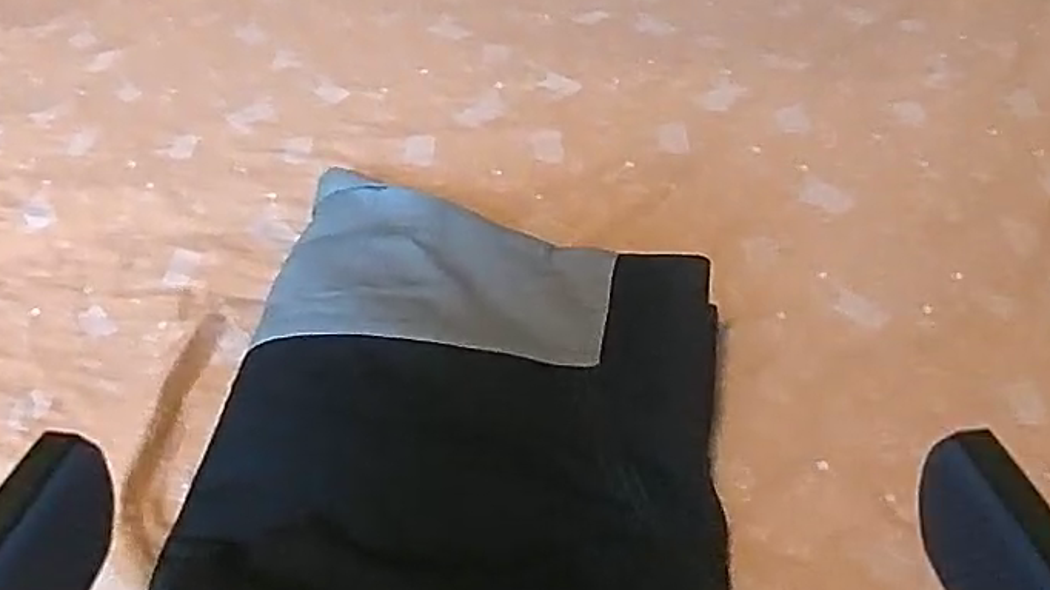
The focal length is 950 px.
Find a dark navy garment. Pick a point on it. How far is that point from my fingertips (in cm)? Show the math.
Where the fingertips would meet: pixel (515, 470), depth ≈ 12.9 cm
Dark navy garment: pixel (424, 516), depth ≈ 41.6 cm
Forward = object depth − fingertip depth = 41.6 − 12.9 = 28.7 cm
Right of the fingertips ≈ -3.9 cm
Down from the fingertips ≈ 10.4 cm
Straight-line distance = √(forward² + right² + down²) = √(28.7² + (-3.9)² + 10.4²) = 30.8 cm
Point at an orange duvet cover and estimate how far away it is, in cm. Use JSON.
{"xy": [987, 142], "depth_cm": 66.3}
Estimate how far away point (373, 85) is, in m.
0.797
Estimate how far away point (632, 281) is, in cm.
55.0
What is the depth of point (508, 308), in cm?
53.0
